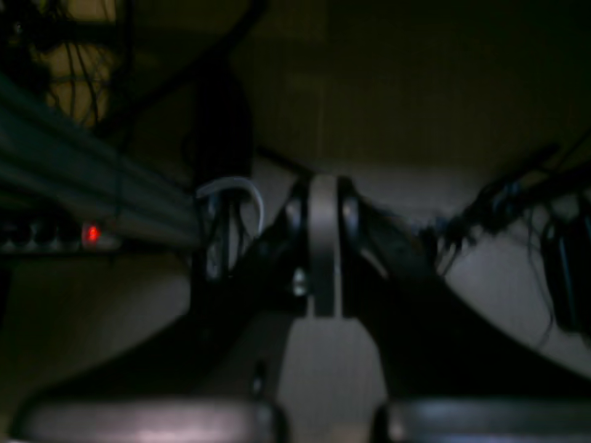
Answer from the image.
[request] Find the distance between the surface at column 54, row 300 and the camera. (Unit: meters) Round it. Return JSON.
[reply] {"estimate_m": 0.60}
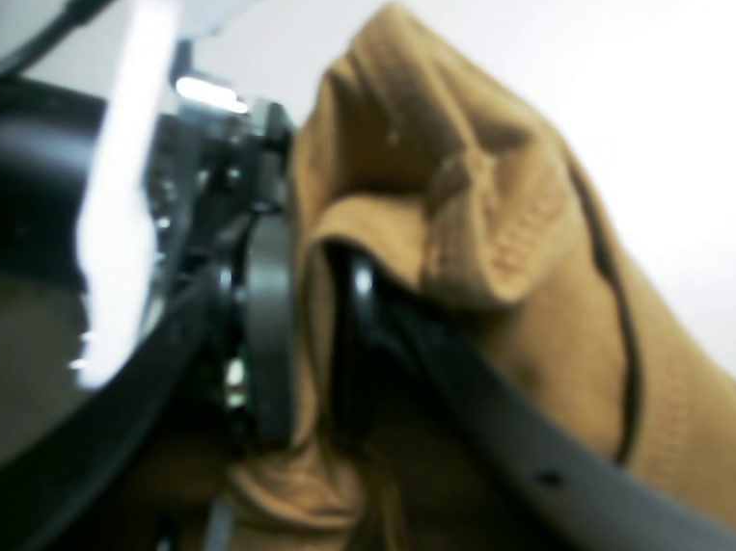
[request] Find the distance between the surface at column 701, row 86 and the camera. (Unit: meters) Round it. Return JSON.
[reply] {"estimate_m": 0.18}
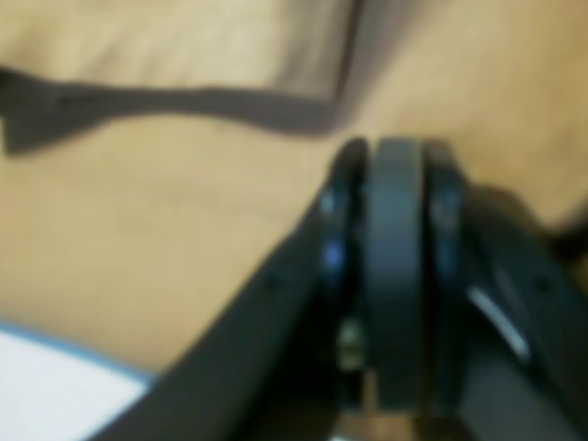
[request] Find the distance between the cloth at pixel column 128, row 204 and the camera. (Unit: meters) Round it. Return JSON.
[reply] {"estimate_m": 0.17}
